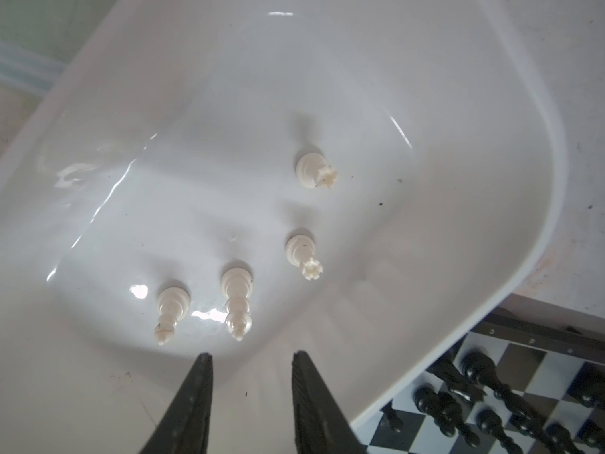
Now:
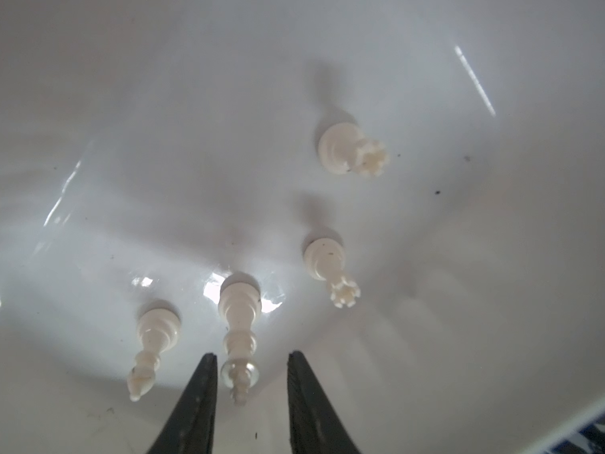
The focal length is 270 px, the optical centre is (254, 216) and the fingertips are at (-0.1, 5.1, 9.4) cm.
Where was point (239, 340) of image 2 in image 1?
[237, 303]
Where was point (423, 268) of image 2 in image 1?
[372, 257]
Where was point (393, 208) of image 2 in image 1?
[349, 213]
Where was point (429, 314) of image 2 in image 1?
[374, 288]
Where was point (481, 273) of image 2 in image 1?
[407, 258]
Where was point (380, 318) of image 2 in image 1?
[341, 295]
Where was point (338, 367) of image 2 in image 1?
[311, 332]
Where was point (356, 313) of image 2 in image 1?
[324, 292]
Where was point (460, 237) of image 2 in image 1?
[396, 235]
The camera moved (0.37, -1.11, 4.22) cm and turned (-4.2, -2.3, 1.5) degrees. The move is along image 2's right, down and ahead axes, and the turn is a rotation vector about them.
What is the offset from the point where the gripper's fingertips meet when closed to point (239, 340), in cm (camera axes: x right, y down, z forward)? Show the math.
Same point in image 1: (237, 303)
Lens distortion: small
Without the rotation = (237, 303) rotated by (4.2, 2.3, -1.5) degrees = (250, 282)
Disparity in y = 282 - 340 = -58 px
Pixels from centre = 282 - 216 = 66 px
Depth = (focal length × move down - pixels from centre × move ahead) / disparity = (270 × (-1.11) - 66 × 4.22) / (-58) = (-299.7 - 278.52) / (-58) = -578.22 / (-58) = 10.0 cm
Right of the camera ≈ -0.6 cm
Down from the camera ≈ 4.3 cm
From the fingertips = (right, down, depth) - fingertips = (-0.6, 4.3, 10.0) - (-0.1, 5.1, 9.4) = (-0.5, -0.8, 0.6) cm
Is that point where the fingertips would close? maybe
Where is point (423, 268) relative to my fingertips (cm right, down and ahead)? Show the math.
Same point in image 1: (372, 257)
Lens distortion: small
Without the rotation = (372, 257) rotated by (4.2, 2.3, -1.5) degrees = (385, 234)
Disparity in x = 385 - 423 = -38 px
Pixels from centre = 385 - 254 = 131 px
Depth = (focal length × move right - pixels from centre × move ahead) / disparity = (270 × 0.37 - 131 × 4.22) / (-38) = (99.9 - 552.82) / (-38) = -452.92 / (-38) = 11.9 cm
Right of the camera = (x - centre x) × depth / focal length = (423 - 254) × 11.9 / 270 = 7.4 cm
Down from the camera = (y - centre y) × depth / focal length = (268 - 216) × 11.9 / 270 = 2.3 cm
From the fingertips = (right, down, depth) - fingertips = (7.4, 2.3, 11.9) - (-0.1, 5.1, 9.4) = (7.5, -2.8, 2.5) cm
Is that point where the fingertips would close? no
